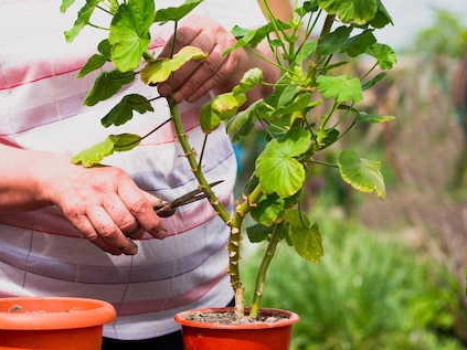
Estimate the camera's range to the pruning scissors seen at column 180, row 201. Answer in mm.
The pruning scissors seen at column 180, row 201 sits about 1752 mm away.
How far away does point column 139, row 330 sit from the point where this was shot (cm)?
199.3 cm from the camera.
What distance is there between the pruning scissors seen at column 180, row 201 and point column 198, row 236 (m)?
It comes to 0.246 m.
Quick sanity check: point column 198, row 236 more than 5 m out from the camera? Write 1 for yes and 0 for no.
0
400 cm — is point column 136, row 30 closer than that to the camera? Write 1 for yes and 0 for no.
1
